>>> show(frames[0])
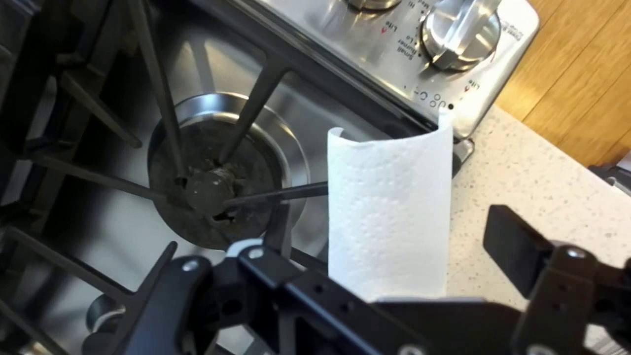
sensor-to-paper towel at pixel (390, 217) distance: 20.8cm.
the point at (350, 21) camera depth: 24.4cm.
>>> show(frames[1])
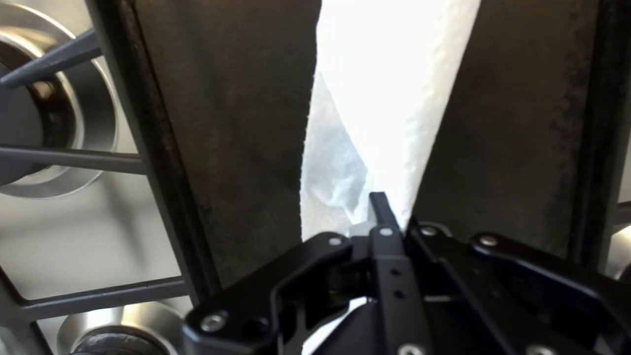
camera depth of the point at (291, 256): 11.2cm.
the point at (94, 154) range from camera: 18.9cm.
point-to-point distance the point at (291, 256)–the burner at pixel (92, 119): 20.9cm.
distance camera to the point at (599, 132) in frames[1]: 16.9cm.
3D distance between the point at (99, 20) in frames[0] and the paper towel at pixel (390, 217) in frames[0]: 25.1cm.
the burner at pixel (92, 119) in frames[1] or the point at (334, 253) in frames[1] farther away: The burner at pixel (92, 119) in frames[1].
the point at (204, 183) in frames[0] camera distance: 29.8cm.
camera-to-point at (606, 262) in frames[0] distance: 29.4cm.
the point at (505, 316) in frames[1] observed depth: 7.9cm.
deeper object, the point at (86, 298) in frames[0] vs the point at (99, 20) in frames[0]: The point at (86, 298) in frames[0].
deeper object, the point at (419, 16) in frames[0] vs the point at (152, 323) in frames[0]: The point at (419, 16) in frames[0].
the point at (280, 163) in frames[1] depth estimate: 17.2cm.
